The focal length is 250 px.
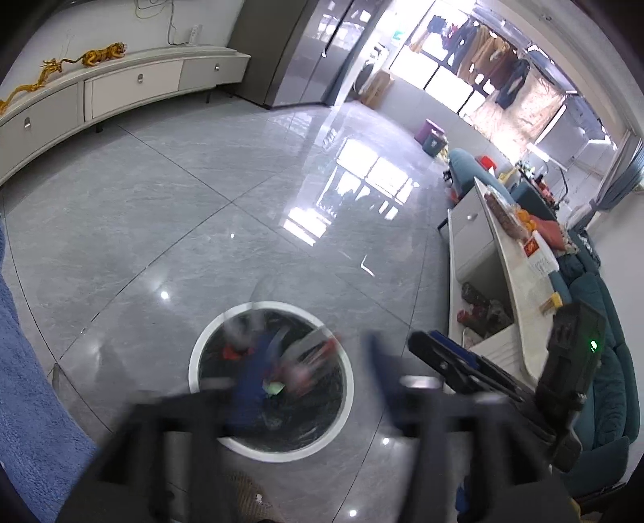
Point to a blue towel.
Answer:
[28,381]

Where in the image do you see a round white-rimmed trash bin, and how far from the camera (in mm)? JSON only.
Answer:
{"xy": [345, 386], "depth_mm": 358}

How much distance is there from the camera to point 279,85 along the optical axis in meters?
1.35

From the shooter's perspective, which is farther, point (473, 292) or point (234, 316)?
point (473, 292)

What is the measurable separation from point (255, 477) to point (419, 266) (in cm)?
106.6

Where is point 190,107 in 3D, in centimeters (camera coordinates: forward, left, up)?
(118.2, 82.5, 106.2)

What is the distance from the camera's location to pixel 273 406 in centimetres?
47.2

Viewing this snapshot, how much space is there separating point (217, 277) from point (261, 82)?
1.55 metres

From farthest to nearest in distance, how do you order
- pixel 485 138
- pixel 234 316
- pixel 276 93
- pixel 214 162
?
pixel 485 138 → pixel 276 93 → pixel 214 162 → pixel 234 316

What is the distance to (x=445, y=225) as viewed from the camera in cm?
154.5

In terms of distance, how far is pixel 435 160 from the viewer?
269.5 cm

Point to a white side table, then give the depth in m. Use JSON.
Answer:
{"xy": [507, 257], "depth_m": 0.625}

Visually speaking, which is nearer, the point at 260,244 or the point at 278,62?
the point at 260,244

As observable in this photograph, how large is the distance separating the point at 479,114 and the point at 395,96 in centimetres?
130.9

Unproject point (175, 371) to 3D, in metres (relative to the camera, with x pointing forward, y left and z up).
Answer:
(0.479, 0.338, -0.238)

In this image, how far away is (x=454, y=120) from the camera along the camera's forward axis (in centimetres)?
272.9

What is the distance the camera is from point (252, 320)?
389 mm

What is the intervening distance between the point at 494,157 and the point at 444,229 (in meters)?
2.65

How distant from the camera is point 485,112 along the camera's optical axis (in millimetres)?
2436

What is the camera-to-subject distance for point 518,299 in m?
0.50
